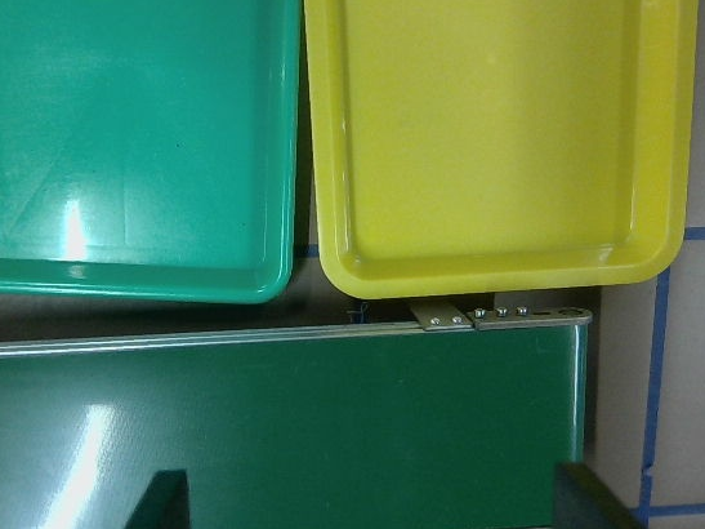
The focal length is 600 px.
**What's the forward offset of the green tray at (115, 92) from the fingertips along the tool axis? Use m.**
0.288 m.

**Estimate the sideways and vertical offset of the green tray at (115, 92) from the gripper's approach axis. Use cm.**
The gripper should go 16.1 cm left and 14.9 cm up.

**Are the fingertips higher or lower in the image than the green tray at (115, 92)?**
In the image, the fingertips appear lower than the green tray at (115, 92).

